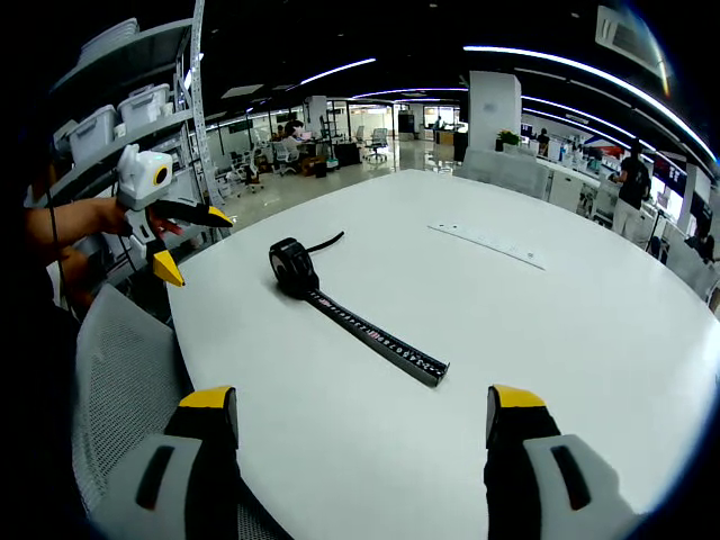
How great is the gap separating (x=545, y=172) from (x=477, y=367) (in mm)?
995

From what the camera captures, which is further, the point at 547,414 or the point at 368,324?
the point at 368,324

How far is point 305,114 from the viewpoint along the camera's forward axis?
5004 millimetres

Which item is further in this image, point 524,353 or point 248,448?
point 524,353

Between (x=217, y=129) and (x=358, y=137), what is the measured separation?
12.102 ft

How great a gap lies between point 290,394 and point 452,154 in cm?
587.2

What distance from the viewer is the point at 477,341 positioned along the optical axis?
0.929 feet

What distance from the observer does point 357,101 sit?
4.979 m

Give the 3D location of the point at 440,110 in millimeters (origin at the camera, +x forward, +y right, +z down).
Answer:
(4830, 1960, -4318)

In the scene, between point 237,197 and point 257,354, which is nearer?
point 257,354

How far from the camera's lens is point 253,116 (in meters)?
4.634

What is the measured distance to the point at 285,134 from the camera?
182.42 inches

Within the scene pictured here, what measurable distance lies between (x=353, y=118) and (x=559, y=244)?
624.7 cm

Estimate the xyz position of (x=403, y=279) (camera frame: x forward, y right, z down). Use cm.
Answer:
(39.9, 6.5, 0.3)

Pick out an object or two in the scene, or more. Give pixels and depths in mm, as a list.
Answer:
- black tape measure (293, 264): 349 mm
- white power strip (486, 242): 488 mm

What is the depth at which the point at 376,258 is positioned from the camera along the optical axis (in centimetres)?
46.1

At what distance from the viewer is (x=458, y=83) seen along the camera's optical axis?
161.45 inches

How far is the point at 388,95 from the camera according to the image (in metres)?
4.937
